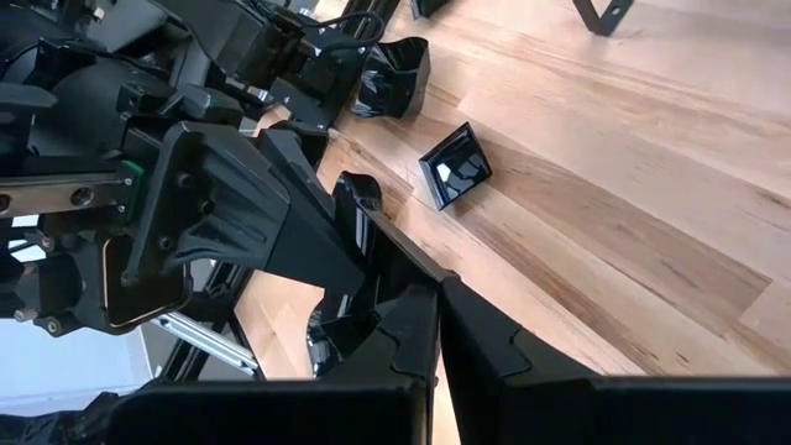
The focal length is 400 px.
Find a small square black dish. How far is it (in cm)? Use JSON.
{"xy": [454, 165], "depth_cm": 37.4}
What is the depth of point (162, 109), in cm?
14.8
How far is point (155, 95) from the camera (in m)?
0.147
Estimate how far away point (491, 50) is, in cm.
38.9
